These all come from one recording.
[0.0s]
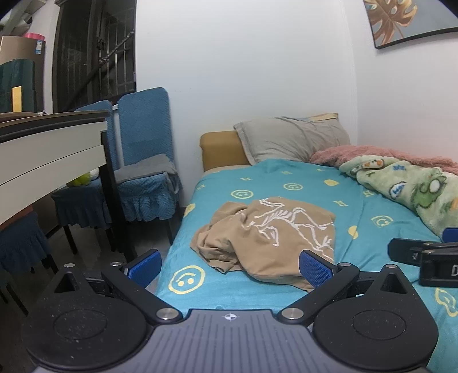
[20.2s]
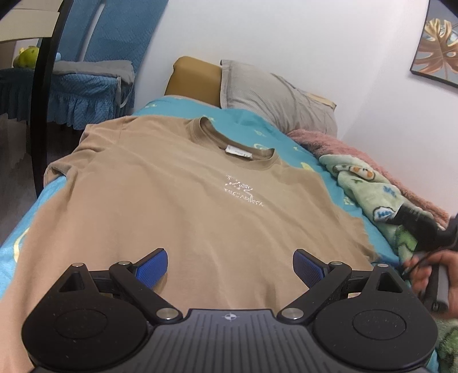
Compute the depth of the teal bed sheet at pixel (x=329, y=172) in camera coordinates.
74.9 cm.
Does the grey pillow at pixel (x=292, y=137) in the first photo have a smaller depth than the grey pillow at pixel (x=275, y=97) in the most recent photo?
No.
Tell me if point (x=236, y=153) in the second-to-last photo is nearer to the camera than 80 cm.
No.
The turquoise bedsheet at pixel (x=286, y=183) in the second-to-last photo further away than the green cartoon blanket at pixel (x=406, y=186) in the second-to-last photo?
Yes.
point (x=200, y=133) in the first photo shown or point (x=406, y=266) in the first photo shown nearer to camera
Point (x=406, y=266) in the first photo shown.
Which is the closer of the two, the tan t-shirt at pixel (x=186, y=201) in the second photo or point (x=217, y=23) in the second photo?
The tan t-shirt at pixel (x=186, y=201) in the second photo.
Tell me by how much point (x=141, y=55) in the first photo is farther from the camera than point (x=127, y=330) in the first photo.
105.8 cm.
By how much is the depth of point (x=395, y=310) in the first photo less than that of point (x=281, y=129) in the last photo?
87.6 cm.
